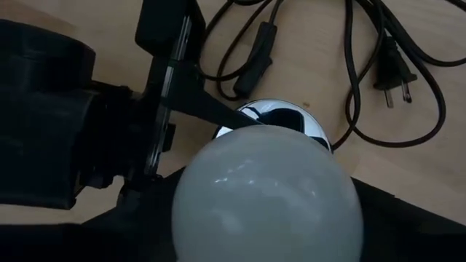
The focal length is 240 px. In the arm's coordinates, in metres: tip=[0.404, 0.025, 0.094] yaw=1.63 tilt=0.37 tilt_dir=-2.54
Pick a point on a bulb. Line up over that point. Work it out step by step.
Bulb: at (266, 193)
Going straight down, the gripper lands at: (257, 172)
Offset right in the picture ≈ 0.006 m
Offset up in the picture ≈ 0.005 m, after correcting for the viewing angle (in raw pixels, the point is below the landing spot)
Picture right, in the arm's axes = (cos(yaw), sin(yaw)) = (cos(1.63), sin(1.63)) = (-0.059, 0.998)
Picture up, in the arm's axes = (-sin(yaw), cos(yaw)) = (-0.998, -0.059)
Move = offset right × picture right + offset up × picture up = 0.006 × (-0.059, 0.998) + 0.005 × (-0.998, -0.059) = (-0.005, 0.006) m
Target = tip + move = (0.404, 0.025) + (-0.005, 0.006) = (0.399, 0.031) m
Length of the move = √((-0.005)² + 0.006²) = 0.008 m
Already lined up (within 0.02 m)? 0.008 < 0.02, so yes
